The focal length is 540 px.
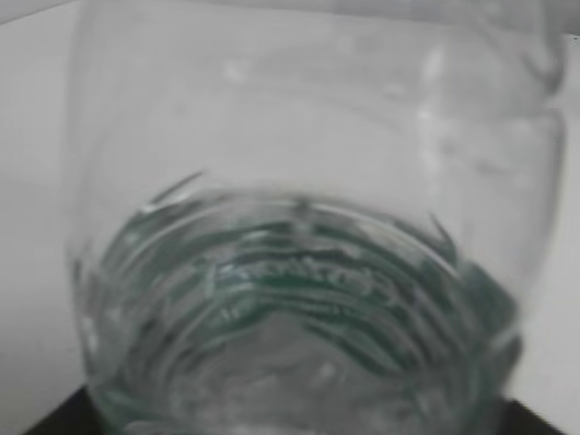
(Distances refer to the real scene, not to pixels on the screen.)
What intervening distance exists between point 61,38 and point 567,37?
52.5 centimetres

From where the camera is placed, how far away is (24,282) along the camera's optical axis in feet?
0.691

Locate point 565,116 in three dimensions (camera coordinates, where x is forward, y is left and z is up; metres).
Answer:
(0.403, -0.201, 0.074)

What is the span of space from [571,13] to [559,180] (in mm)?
382

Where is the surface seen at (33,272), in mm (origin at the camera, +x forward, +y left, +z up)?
(216, 104, -22)

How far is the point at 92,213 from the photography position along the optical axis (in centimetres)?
25.7

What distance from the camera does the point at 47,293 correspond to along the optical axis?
0.677ft

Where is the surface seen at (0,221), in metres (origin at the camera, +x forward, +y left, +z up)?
(0.244, 0.132, -0.002)

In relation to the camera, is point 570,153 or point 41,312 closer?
point 41,312

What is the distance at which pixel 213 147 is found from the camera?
32.6 cm

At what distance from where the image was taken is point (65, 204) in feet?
0.857

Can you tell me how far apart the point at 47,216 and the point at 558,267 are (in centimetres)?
23.4

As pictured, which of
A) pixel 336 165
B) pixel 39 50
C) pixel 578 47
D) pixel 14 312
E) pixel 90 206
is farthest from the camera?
pixel 578 47

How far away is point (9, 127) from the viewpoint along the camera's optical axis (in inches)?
12.92

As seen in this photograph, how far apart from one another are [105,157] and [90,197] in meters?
0.043

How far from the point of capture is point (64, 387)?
6.70 inches

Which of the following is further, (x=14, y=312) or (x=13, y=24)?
(x=13, y=24)

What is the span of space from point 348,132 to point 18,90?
0.237 m

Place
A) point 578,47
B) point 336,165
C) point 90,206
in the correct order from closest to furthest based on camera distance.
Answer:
point 90,206 < point 336,165 < point 578,47

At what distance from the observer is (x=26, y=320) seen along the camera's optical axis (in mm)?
194

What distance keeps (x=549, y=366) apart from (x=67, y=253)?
0.194m

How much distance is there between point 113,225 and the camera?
24.8cm

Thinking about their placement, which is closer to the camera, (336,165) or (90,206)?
(90,206)
